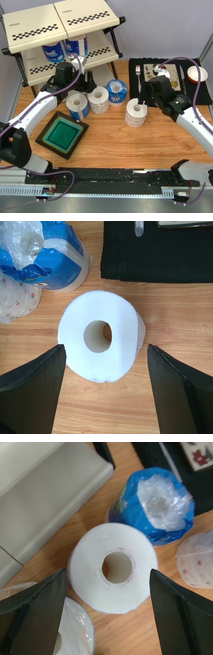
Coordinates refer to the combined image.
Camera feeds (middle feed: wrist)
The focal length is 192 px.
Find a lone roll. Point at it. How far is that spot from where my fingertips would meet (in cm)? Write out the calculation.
Where the fingertips would meet: at (105, 348), depth: about 14.9 cm
Lone roll: at (119, 318), depth: about 22.7 cm
Forward = object depth - fingertip depth = 22.7 - 14.9 = 7.8 cm
Right of the fingertips: about 1.6 cm
Down from the fingertips: about -2.6 cm
Total distance = sqrt(forward^2 + right^2 + down^2) = sqrt(7.8^2 + 1.6^2 + (-2.6)^2) = 8.4 cm
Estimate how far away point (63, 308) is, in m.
0.365
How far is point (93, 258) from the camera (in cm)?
34.7
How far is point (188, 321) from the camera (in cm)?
31.9
